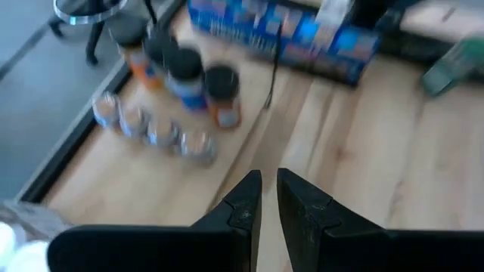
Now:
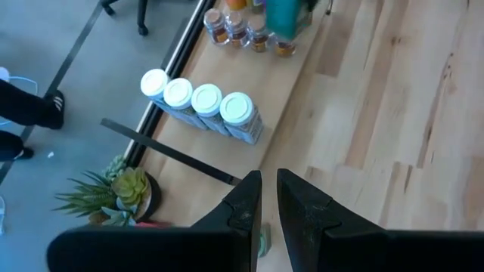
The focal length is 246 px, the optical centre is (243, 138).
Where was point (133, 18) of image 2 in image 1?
[82, 45]
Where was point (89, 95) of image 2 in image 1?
[11, 124]
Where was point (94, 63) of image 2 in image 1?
[27, 88]
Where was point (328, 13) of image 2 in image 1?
[267, 106]
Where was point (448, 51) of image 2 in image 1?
[396, 178]
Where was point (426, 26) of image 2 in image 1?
[374, 143]
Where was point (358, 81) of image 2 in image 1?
hidden
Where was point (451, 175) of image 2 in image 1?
out of view
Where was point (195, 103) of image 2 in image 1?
out of view
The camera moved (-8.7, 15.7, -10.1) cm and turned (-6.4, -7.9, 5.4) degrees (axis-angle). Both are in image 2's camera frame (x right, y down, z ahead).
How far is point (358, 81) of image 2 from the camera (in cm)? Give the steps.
Same point in image 1: hidden, so can't triangulate
Depth by eye ≈ 45.9 cm
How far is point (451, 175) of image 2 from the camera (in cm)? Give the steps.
Same point in image 1: out of view, so can't triangulate
Depth by eye ≈ 38.7 cm
